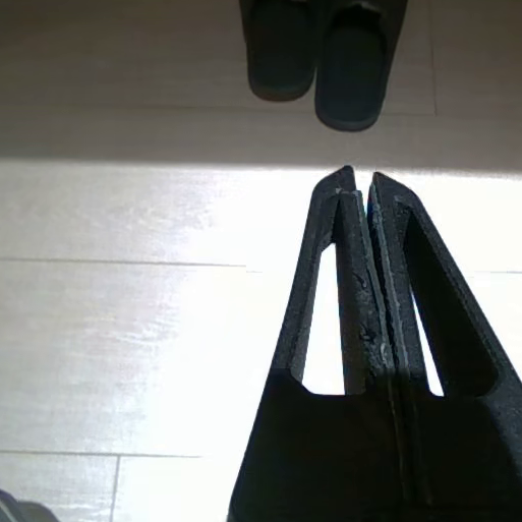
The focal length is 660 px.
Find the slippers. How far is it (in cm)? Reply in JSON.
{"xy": [321, 20], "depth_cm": 81.4}
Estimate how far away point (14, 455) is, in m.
0.627
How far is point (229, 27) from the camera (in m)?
0.825
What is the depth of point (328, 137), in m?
0.770
